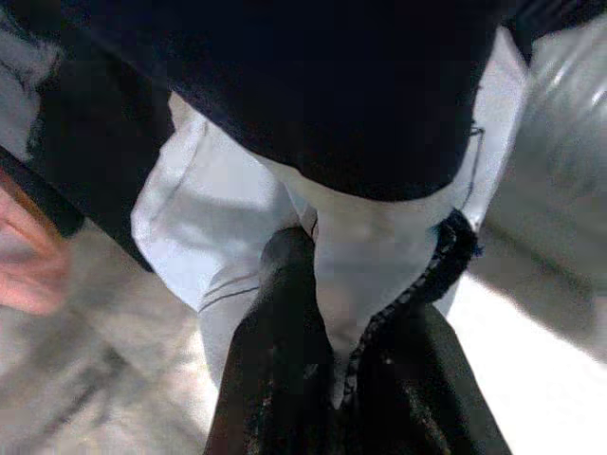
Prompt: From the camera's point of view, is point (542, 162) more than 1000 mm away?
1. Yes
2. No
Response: 2.

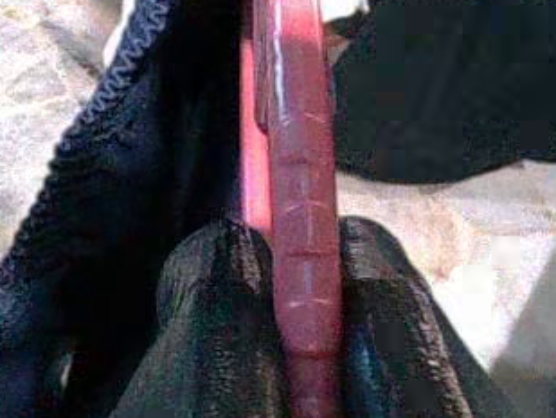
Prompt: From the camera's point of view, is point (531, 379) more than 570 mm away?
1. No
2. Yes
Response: 2.

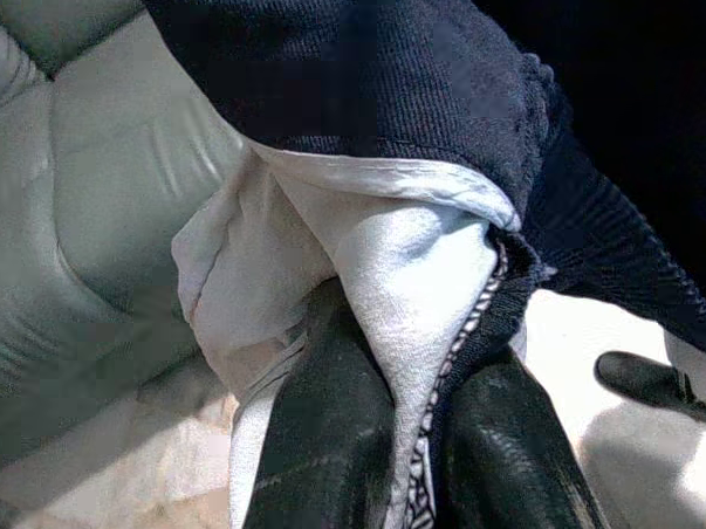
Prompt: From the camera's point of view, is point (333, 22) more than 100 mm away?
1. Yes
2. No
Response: 2.

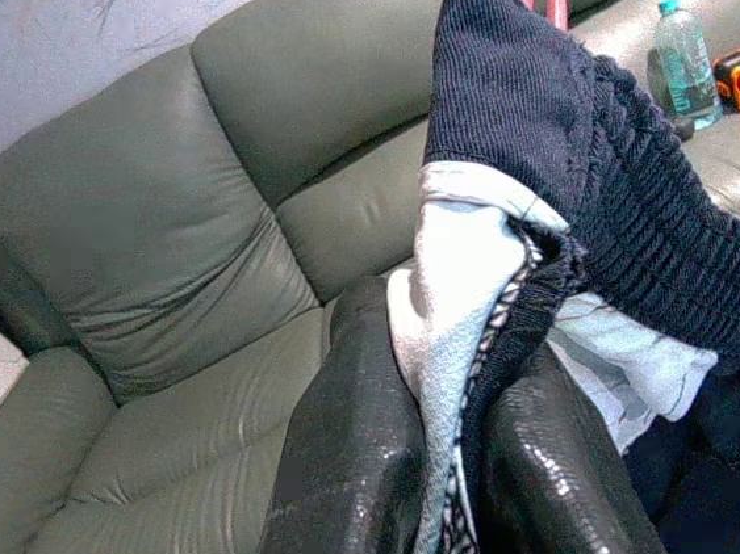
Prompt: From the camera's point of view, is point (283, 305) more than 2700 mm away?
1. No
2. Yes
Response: 1.

